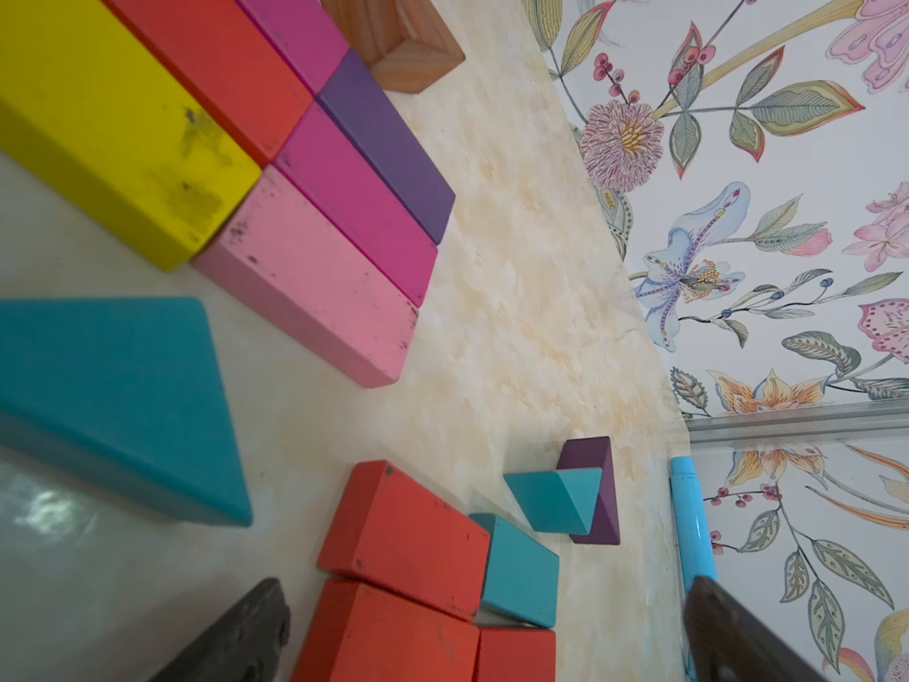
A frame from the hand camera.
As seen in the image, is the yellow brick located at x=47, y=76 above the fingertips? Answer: Yes.
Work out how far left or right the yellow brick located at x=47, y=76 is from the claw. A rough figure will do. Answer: 77 millimetres left.
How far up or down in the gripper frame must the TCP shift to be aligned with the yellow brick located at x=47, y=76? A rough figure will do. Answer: 97 millimetres up.
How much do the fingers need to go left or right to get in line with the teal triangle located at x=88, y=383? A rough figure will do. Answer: 58 millimetres left.
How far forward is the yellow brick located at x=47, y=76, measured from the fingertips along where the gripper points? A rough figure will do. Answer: 24 millimetres.
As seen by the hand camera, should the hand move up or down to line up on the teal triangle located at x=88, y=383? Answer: Up.
